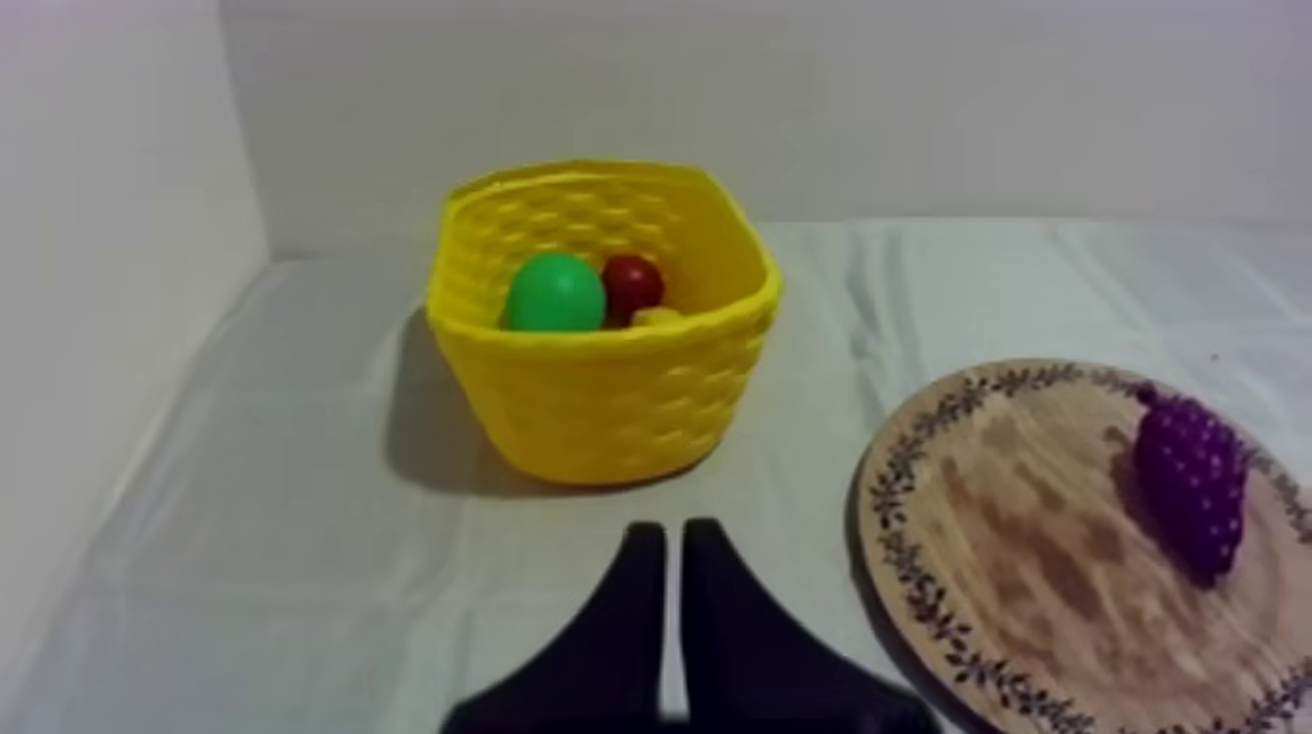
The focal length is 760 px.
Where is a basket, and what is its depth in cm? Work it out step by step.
Position in the image: (604, 391)
Endpoints: (430, 324), (772, 324)
Size in the image = 772 - 430 = 342 px
Real size: about 18.2 cm
Depth = focal length * real size / size in the image = 760 * 18.2 / 342 = 40.4 cm
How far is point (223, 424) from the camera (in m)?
0.510
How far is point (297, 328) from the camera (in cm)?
61.8
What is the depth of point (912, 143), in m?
0.692
